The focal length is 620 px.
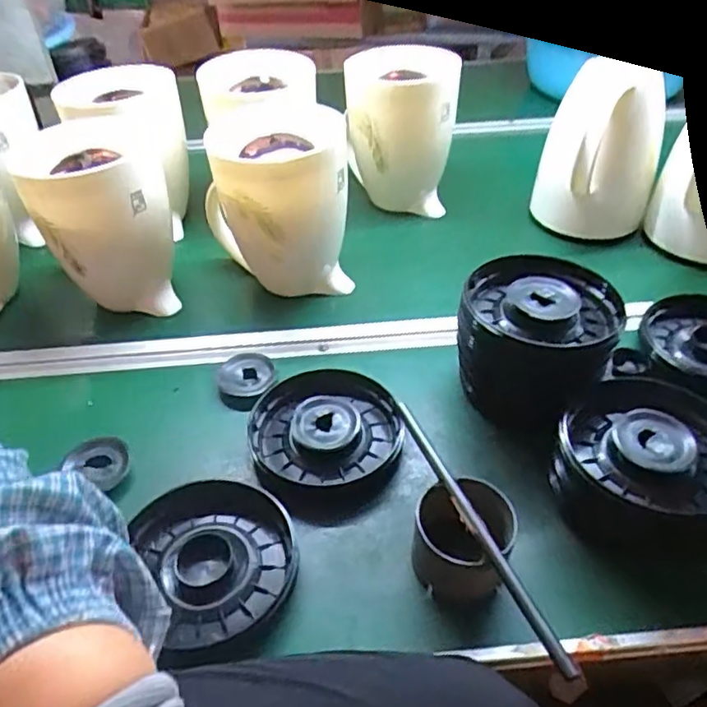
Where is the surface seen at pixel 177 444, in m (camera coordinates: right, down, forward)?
(-0.170, 0.087, 0.594)

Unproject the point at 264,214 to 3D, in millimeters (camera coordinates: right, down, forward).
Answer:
(-93, -144, 642)

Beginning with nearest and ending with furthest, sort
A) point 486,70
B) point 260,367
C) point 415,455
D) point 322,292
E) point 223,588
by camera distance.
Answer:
point 223,588, point 415,455, point 260,367, point 322,292, point 486,70

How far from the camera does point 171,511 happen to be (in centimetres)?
50.5

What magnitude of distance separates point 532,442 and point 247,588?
27.3 centimetres

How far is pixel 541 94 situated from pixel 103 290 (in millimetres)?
1006

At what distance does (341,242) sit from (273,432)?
0.251 m

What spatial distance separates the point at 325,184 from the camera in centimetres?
62.3

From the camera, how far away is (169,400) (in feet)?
2.024

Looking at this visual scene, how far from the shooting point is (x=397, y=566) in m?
0.491

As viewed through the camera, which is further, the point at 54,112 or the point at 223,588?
the point at 54,112

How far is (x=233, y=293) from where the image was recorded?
72.0 centimetres

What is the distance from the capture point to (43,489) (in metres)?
0.243

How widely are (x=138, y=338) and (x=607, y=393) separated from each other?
466 millimetres

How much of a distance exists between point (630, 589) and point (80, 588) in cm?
43.3

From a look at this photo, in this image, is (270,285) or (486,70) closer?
(270,285)

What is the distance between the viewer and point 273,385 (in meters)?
0.604

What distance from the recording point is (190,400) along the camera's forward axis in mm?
618

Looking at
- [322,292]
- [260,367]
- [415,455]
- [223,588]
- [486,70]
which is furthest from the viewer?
[486,70]

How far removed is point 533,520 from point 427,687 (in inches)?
8.13

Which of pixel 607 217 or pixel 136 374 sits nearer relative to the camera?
pixel 136 374

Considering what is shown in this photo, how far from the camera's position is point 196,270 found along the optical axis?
2.441 feet

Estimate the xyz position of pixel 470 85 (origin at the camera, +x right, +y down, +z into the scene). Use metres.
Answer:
(0.225, -0.515, 1.184)
